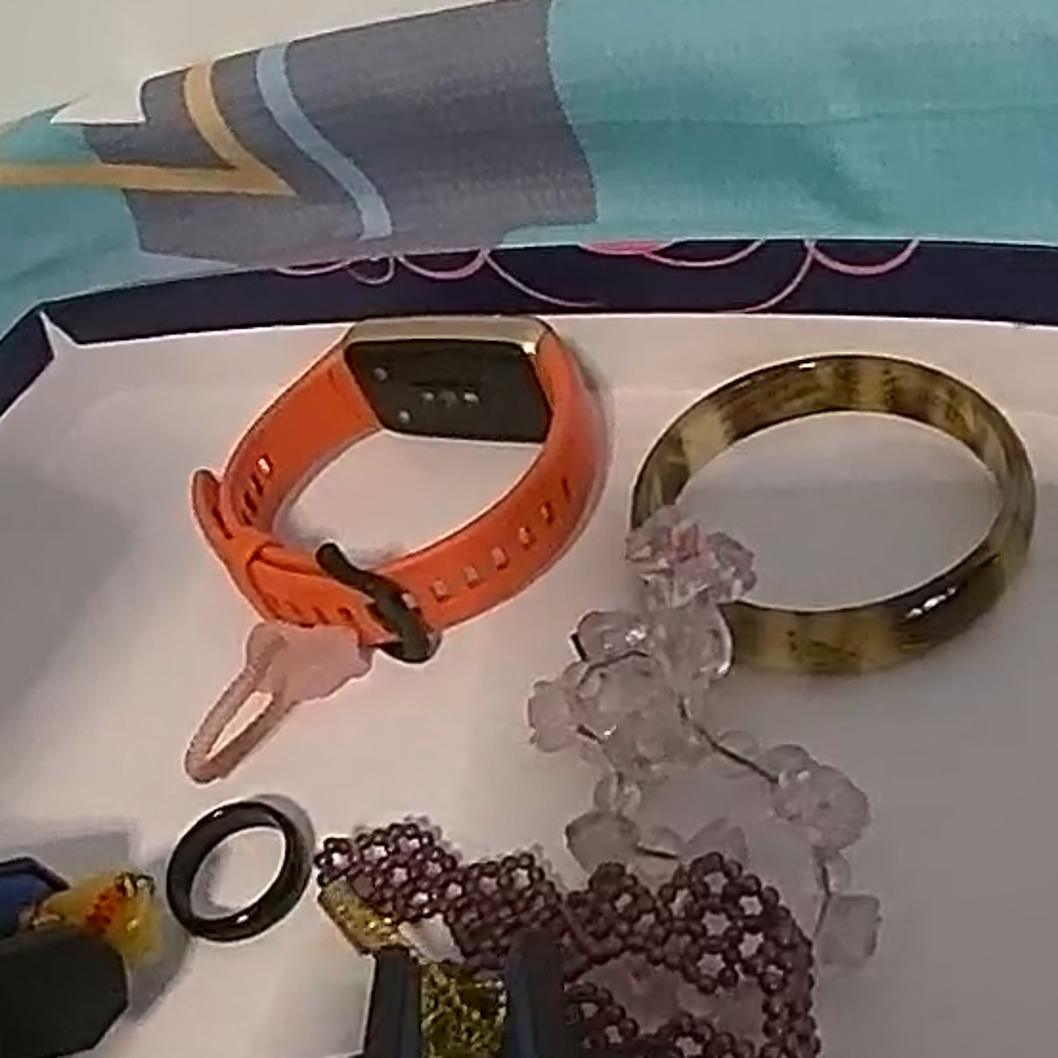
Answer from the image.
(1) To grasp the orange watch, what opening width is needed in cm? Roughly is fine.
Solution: 7 cm.
